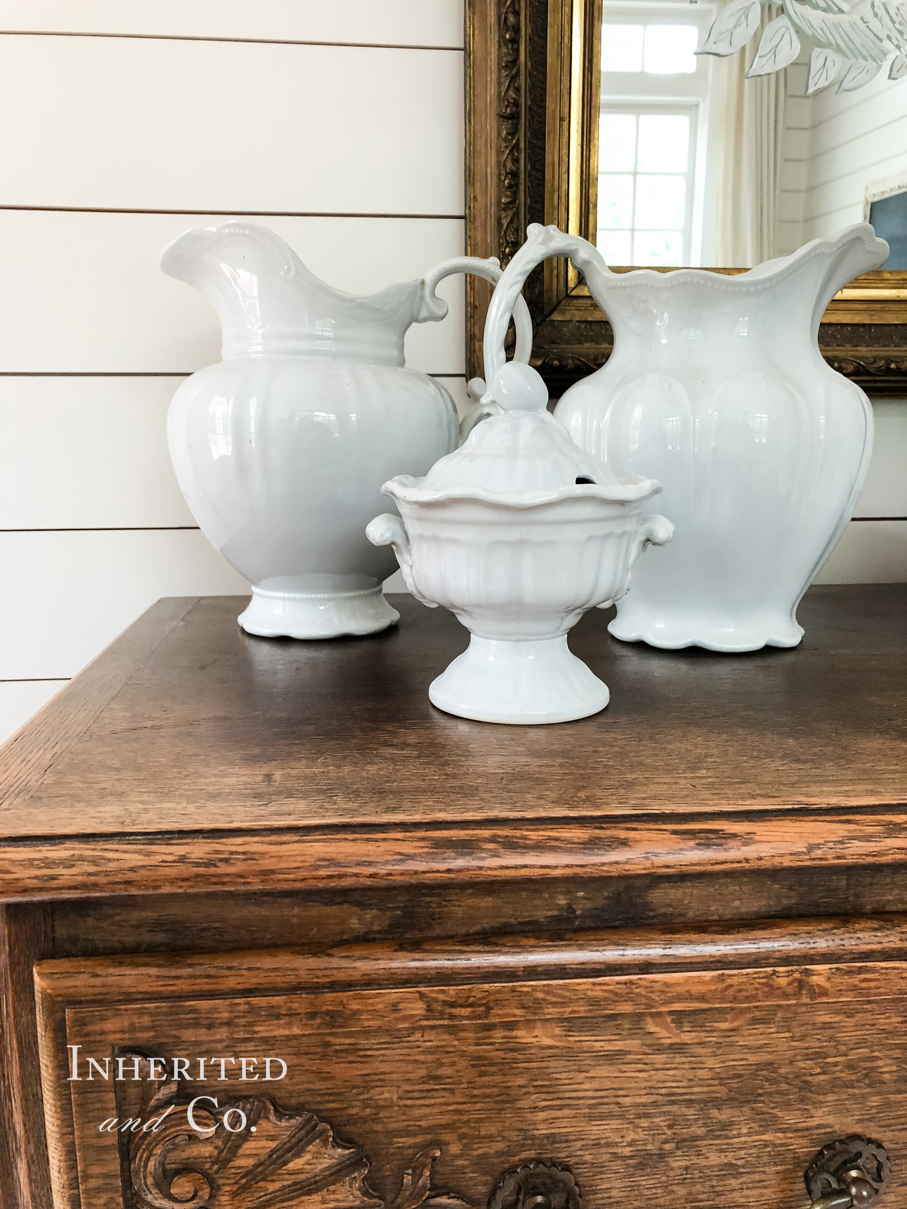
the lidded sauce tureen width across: 6.4 in
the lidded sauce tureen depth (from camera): 22.4 in
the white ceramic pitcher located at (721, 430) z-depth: 26.9 in
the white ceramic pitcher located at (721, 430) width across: 7.4 in
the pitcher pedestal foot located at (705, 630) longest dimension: 5.3 in
